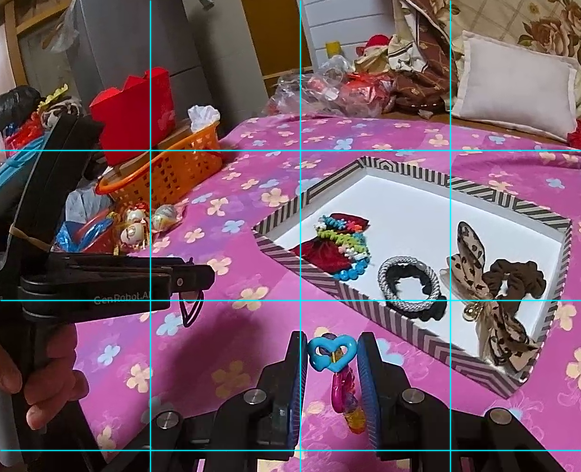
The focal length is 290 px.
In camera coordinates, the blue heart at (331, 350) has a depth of 119 mm.
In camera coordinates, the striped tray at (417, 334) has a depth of 194 mm.
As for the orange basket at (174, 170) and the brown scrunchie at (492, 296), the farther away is the orange basket.
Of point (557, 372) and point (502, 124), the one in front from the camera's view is point (557, 372).
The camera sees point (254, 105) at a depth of 1587 mm.
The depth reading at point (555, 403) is 121 mm.
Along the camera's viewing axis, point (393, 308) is 241 mm out.
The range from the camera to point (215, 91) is 1681 mm.
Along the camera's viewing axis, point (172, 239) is 483 mm out.
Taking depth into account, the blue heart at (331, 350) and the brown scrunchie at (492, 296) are 176 mm apart.
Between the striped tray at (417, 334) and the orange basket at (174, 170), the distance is 581 mm.
